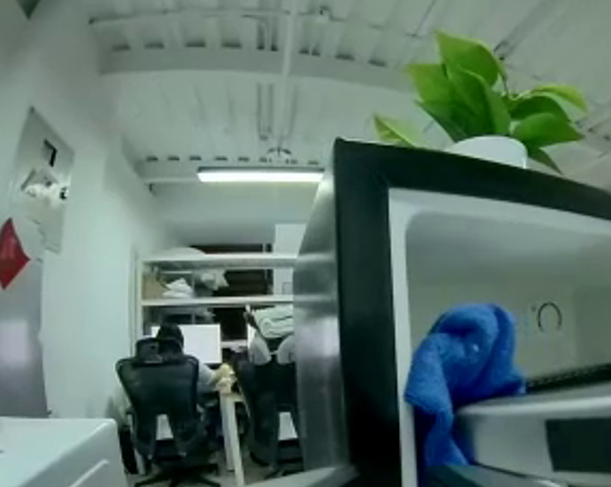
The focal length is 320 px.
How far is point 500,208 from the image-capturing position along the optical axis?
0.447 feet

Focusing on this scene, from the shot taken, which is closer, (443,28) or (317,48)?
(443,28)

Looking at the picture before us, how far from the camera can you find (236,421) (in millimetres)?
2169

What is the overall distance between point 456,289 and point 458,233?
0.703ft

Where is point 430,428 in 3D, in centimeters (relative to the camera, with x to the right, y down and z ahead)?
(4.6, 7.1, 10.4)

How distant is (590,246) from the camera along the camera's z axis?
16.5 centimetres

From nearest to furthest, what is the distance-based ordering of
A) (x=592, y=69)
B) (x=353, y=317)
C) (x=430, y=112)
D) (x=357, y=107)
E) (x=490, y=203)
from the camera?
(x=353, y=317) < (x=490, y=203) < (x=430, y=112) < (x=592, y=69) < (x=357, y=107)

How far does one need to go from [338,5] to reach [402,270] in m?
2.195

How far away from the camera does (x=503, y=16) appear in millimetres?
1593

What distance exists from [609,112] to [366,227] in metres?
3.467

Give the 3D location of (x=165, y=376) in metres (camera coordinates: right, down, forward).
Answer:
(-0.923, 0.811, 1.941)

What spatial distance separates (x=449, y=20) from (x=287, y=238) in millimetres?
2836

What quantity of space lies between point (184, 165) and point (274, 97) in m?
1.527

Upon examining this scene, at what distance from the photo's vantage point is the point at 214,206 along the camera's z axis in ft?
13.096

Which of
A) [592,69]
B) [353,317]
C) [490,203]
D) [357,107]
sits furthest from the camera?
[357,107]

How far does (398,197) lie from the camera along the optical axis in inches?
5.13

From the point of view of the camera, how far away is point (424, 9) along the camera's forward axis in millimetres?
1698

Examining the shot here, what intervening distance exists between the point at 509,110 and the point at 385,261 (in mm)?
274

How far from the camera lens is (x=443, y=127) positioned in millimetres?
318

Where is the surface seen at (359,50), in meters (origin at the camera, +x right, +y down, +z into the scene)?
(0.320, -1.351, 2.119)

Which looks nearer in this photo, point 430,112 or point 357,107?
point 430,112

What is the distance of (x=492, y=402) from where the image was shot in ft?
0.338

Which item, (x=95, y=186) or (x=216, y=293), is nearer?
(x=95, y=186)
